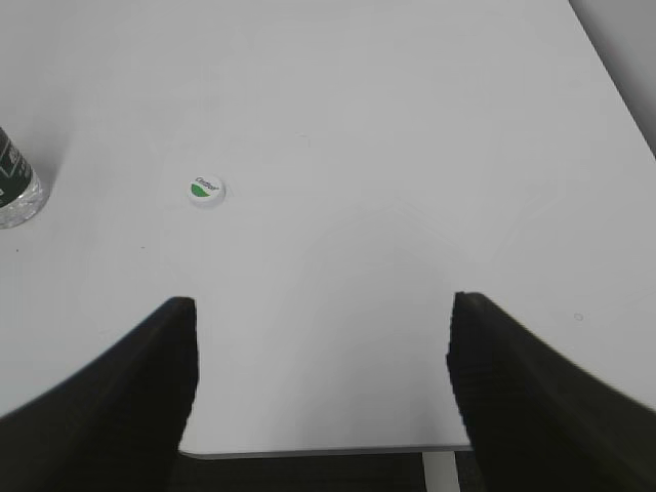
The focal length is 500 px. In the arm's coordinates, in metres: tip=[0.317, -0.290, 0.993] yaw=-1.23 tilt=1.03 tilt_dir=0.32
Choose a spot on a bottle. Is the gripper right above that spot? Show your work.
Bottle: at (24, 195)
Where the gripper would land: (311, 485)
Offset right in the picture ≈ -0.231 m
Offset up in the picture ≈ 0.211 m
Picture right, in the arm's axes = (cos(yaw), sin(yaw)) = (cos(-1.23), sin(-1.23)) = (0.334, -0.942)
Picture up, in the arm's axes = (-sin(yaw), cos(yaw)) = (0.942, 0.334)
Move = offset right · picture right + offset up · picture up = -0.231 · (0.334, -0.942) + 0.211 · (0.942, 0.334) = (0.122, 0.288) m
Target = tip + move = (0.317, -0.290) + (0.122, 0.288) = (0.439, -0.002) m
Length of the move = √(0.122² + 0.288²) = 0.313 m
Lined up (within 0.02 m)? 0.313 ≥ 0.02, so no
